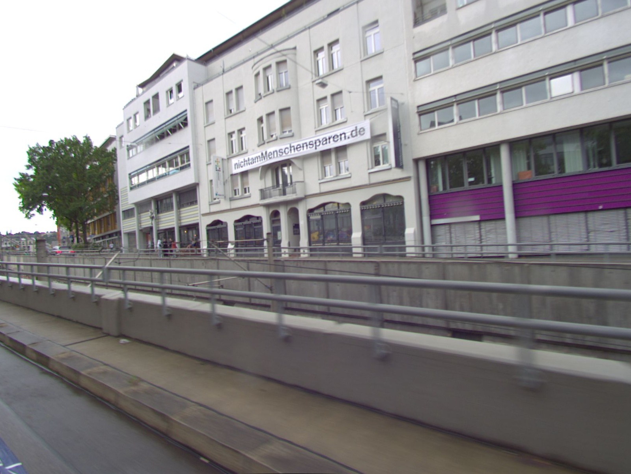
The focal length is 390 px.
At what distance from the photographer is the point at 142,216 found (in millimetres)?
45636

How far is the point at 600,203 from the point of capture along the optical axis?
740 inches

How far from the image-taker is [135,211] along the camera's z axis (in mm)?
45983

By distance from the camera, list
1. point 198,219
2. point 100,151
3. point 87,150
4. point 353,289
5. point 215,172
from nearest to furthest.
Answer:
point 353,289 < point 215,172 < point 198,219 < point 87,150 < point 100,151

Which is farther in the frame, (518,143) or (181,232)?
(181,232)

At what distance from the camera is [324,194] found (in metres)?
27.0

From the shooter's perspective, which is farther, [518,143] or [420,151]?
[420,151]

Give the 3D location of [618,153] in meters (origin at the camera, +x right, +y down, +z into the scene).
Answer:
(16.34, -4.38, 22.23)

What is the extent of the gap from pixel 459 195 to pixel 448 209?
92 centimetres

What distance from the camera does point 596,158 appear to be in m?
19.3

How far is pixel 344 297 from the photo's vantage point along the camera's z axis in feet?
42.2

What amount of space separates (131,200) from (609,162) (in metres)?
43.9

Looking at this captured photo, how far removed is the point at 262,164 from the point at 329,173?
225 inches

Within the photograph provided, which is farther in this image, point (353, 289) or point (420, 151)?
point (420, 151)

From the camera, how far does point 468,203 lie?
2230cm

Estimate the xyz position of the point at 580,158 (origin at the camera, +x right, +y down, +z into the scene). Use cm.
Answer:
(1267, -367, 1960)

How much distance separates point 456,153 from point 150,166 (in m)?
32.1

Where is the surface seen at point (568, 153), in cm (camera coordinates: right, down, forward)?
(1457, -471, 2358)

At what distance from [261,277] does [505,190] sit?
13.6 m

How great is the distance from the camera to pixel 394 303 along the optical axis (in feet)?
38.4

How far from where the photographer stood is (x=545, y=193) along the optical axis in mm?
20075

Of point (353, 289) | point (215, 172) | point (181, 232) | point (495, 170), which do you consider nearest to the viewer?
point (353, 289)

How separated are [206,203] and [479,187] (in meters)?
22.9
